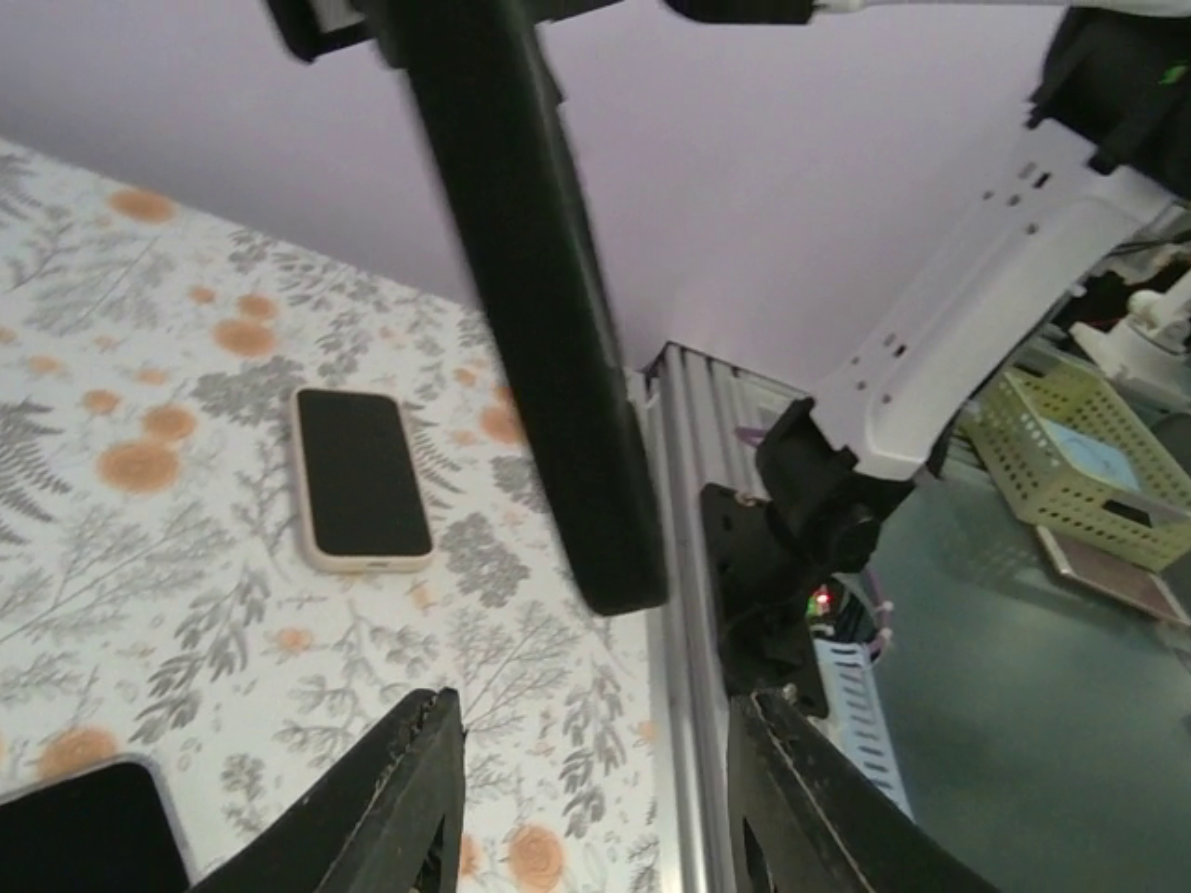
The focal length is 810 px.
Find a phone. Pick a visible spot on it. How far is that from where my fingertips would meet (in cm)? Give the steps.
Where the fingertips would meet: at (599, 735), depth ≈ 9.5 cm
Phone: at (363, 510), depth ≈ 47.9 cm
Forward = object depth − fingertip depth = 47.9 − 9.5 = 38.4 cm
Right of the fingertips ≈ -13.3 cm
Down from the fingertips ≈ 0.5 cm
Total distance = √(forward² + right² + down²) = √(38.4² + (-13.3)² + 0.5²) = 40.6 cm
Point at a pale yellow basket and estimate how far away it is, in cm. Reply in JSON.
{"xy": [1152, 521], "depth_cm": 80.3}
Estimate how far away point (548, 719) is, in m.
0.438
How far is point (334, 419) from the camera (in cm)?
52.7
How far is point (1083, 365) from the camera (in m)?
1.023
